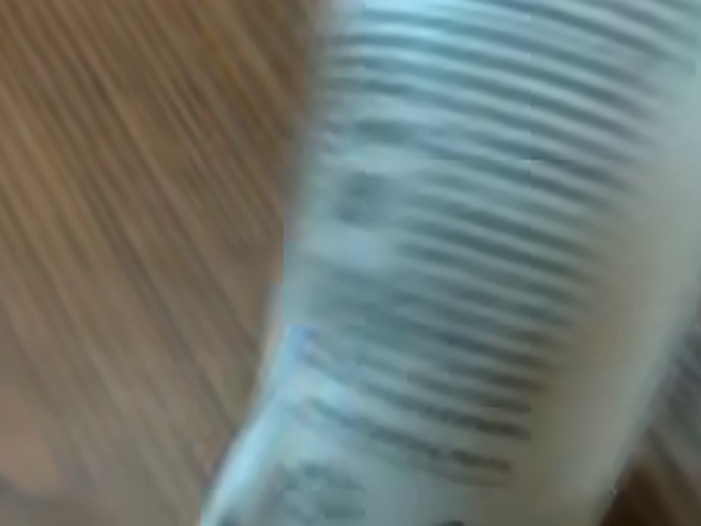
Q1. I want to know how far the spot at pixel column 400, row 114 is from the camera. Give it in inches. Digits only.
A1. 4.0

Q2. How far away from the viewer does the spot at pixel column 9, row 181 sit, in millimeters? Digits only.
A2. 141

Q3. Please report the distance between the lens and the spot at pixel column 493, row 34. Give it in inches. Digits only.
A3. 3.9

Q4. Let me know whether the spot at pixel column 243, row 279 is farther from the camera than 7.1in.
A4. Nope.

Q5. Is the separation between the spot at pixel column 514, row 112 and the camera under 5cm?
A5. Nope.

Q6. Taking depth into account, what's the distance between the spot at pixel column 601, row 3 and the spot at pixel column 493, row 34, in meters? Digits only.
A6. 0.013

